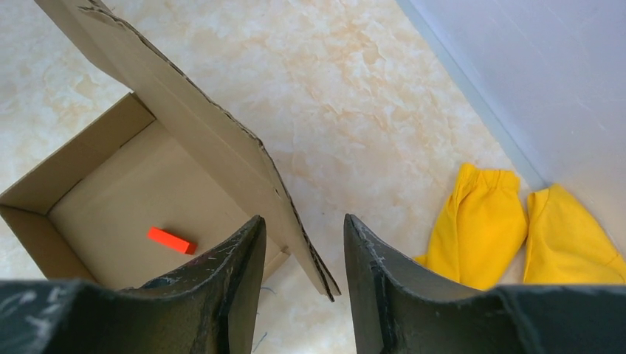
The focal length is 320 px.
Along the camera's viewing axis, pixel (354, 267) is 4.5 inches out.
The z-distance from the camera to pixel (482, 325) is 1.5 inches.
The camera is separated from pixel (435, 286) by 2.9 inches.
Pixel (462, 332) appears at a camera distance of 1.7 inches.
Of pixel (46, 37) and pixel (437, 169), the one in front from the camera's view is pixel (437, 169).
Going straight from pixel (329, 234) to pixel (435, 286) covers 12.2 inches.
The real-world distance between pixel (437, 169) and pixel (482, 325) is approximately 15.3 inches.
